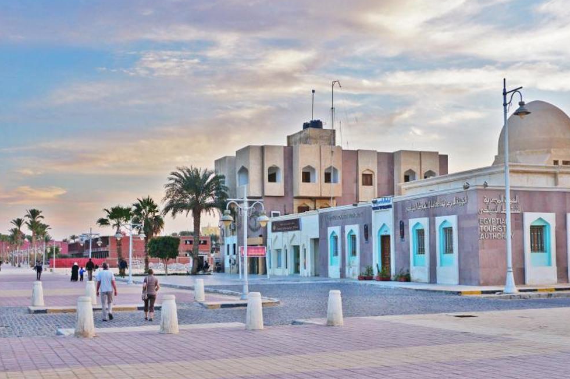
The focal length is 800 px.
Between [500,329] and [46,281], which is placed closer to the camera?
[500,329]

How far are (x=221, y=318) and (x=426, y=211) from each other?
2110 cm

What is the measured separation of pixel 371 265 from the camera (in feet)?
155

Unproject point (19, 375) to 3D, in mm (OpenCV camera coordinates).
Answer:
(-3844, 2693, 11605)

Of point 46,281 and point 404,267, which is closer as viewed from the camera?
point 404,267

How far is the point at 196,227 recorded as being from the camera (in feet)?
226

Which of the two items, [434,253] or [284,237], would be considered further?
[284,237]

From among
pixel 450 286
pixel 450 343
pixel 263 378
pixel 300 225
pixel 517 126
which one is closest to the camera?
pixel 263 378

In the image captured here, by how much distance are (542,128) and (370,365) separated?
38846 mm

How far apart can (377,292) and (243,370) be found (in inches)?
919

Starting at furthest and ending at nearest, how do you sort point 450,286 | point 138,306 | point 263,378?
point 450,286 > point 138,306 > point 263,378

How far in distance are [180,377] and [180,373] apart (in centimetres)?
40

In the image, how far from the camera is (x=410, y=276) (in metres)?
42.2

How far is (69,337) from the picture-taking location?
672 inches

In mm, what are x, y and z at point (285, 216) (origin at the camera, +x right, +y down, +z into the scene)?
(38, 2121, 61414)

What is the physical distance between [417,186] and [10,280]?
100ft

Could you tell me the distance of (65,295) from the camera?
35.1 metres

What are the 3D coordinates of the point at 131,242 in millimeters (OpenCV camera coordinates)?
(-13486, 4675, 70440)

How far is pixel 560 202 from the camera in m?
39.0

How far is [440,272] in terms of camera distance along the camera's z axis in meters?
39.7

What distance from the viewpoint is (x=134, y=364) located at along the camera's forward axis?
41.3 ft

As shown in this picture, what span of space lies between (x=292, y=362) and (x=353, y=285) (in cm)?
2974

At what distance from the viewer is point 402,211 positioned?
142 feet
